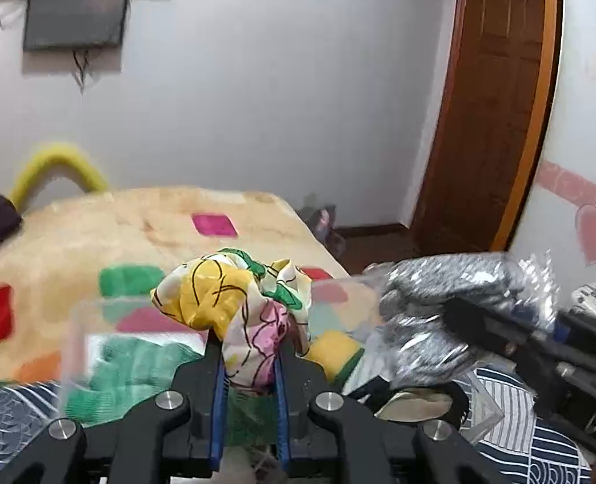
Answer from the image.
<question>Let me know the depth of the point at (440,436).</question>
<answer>6.6 centimetres from the camera.</answer>
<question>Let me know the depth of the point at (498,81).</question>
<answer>164.6 centimetres from the camera.</answer>
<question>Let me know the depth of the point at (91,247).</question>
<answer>49.2 centimetres from the camera.</answer>
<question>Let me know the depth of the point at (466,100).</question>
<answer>186.8 centimetres from the camera.</answer>
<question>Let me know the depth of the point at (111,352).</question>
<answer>16.3 centimetres from the camera.</answer>
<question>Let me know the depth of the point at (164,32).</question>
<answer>114.8 centimetres from the camera.</answer>
